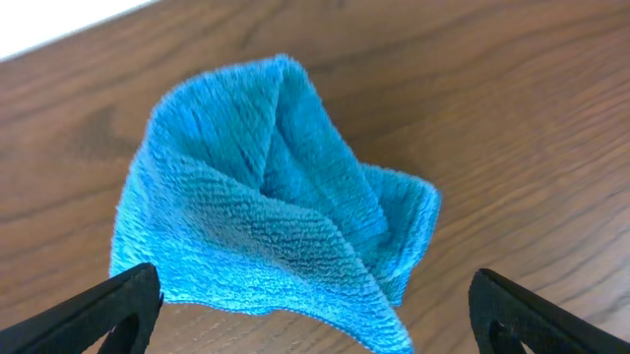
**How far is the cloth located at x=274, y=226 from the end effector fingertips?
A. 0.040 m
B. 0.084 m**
A

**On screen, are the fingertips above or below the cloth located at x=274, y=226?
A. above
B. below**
B

